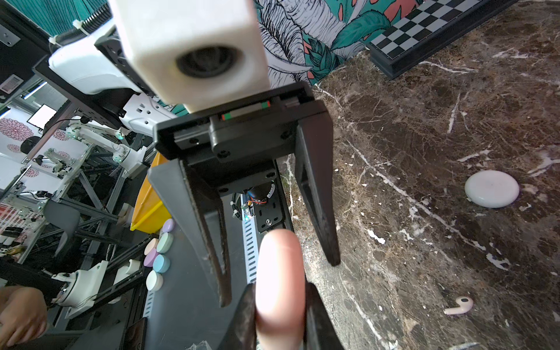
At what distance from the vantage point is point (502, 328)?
21.6cm

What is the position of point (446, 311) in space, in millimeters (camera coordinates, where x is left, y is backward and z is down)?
(-209, -241, 150)

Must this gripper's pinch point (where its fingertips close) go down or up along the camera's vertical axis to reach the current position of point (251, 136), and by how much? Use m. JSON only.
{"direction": "up", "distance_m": 0.076}

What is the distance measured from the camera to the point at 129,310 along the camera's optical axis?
0.599 metres

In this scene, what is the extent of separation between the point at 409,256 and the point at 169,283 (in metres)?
0.586

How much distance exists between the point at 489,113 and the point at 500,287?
251 mm

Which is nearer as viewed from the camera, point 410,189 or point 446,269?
point 446,269

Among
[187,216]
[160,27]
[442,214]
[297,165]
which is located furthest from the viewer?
[442,214]

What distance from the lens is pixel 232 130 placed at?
0.117 meters

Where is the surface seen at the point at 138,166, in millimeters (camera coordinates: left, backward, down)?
(791, -1116, -81)

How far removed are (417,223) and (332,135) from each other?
10.87 inches

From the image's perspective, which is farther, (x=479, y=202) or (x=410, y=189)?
(x=410, y=189)

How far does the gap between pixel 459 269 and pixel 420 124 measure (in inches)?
9.52

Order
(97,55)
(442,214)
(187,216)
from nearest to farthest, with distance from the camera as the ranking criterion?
(187,216), (97,55), (442,214)

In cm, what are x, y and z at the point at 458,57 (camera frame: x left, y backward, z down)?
(-36.3, -39.3, -23.3)

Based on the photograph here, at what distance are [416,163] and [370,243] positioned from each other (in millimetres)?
156

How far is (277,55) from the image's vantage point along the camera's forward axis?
583 millimetres

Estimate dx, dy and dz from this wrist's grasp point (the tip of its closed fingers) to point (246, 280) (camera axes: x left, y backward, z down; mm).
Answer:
(66, -323, 146)

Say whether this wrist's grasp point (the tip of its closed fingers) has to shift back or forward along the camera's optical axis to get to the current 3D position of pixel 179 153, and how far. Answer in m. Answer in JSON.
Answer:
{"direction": "forward", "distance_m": 0.037}

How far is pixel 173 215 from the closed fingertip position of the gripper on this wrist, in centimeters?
6.6

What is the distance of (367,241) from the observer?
0.330 meters

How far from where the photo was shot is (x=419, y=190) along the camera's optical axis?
32.3 centimetres

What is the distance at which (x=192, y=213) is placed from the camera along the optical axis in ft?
0.353

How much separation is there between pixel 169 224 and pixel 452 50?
2.833 feet

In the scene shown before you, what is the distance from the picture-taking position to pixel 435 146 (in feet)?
1.114

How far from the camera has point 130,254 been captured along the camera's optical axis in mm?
729
